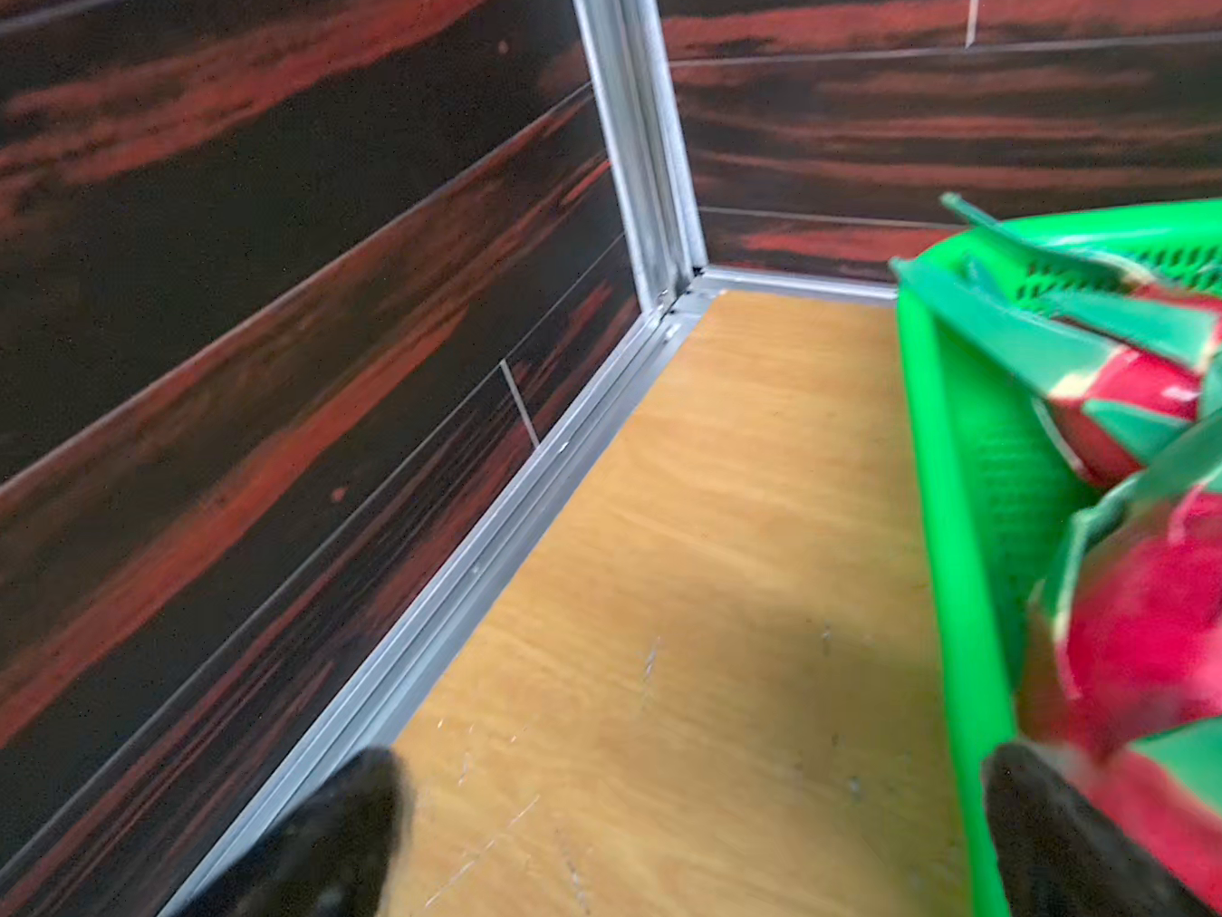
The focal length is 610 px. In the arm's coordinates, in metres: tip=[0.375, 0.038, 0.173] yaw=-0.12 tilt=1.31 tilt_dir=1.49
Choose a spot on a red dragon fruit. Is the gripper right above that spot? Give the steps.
Red dragon fruit: at (1113, 361)
Going straight down, the gripper lands: below the image
Error right in the image ~ 0.158 m
Error up in the image ~ 0.152 m
Image right, in the arm's axes = (cos(yaw), sin(yaw)) = (cos(-0.12), sin(-0.12)) = (0.993, -0.120)
Image up, in the arm's axes = (-sin(yaw), cos(yaw)) = (0.120, 0.993)
Move = error right * image right + error up * image up = 0.158 * (0.993, -0.120) + 0.152 * (0.120, 0.993) = (0.175, 0.132) m
New position = tip + move = (0.375, 0.038) + (0.175, 0.132) = (0.550, 0.170) m
Length of the move = sqrt(0.175**2 + 0.132**2) = 0.219 m
Lined up (within 0.02 m)? 0.219 >= 0.02, so no
